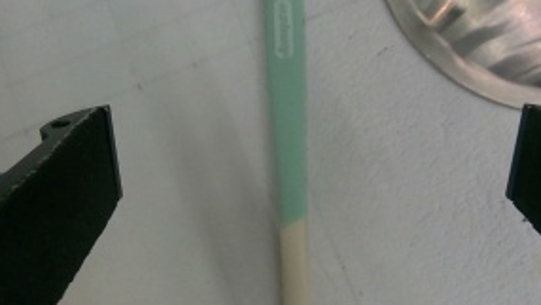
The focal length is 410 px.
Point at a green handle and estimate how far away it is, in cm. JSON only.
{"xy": [284, 8], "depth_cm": 16.9}
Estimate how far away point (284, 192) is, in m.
0.162
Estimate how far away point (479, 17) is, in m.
0.166
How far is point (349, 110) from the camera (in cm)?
16.7
